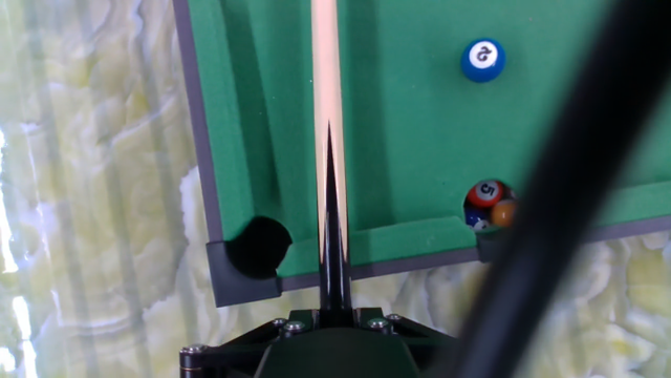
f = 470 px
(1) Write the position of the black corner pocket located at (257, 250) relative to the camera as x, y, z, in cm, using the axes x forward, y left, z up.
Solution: (28.9, 5.0, -3.3)
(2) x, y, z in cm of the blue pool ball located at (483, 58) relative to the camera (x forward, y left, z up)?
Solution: (26.9, -8.2, 7.7)
